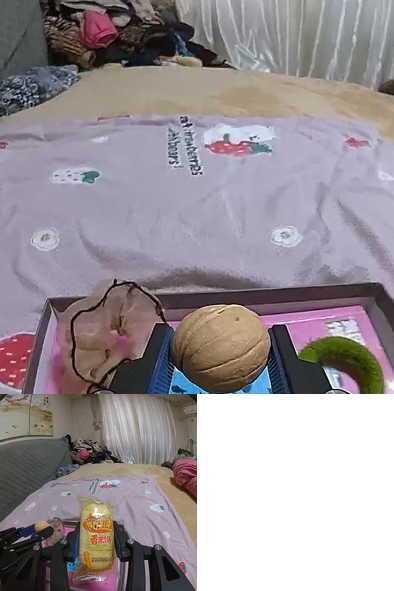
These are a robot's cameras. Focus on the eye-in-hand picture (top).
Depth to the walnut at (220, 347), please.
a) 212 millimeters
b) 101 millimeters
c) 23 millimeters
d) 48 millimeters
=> b
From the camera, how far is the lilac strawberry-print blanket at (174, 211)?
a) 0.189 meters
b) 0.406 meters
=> b
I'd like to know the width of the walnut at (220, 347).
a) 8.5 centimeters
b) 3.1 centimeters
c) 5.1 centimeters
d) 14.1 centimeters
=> b
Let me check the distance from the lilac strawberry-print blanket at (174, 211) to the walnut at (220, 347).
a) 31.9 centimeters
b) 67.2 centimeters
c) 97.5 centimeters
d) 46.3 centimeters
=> a
